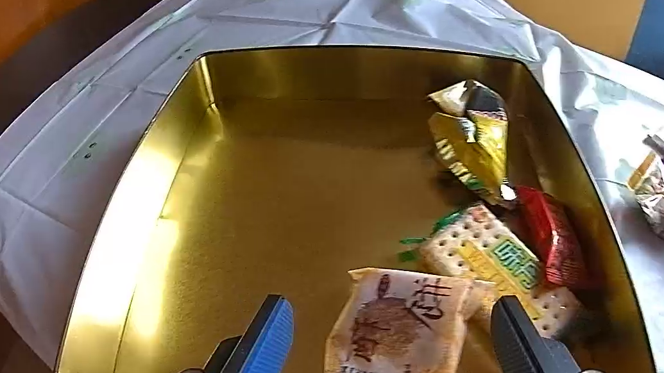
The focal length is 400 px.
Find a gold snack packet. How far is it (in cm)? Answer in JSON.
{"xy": [469, 131], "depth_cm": 24.1}
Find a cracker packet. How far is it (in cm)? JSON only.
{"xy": [394, 342], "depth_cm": 16.8}
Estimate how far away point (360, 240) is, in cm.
23.7
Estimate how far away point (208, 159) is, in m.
0.27
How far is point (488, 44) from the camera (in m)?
0.42
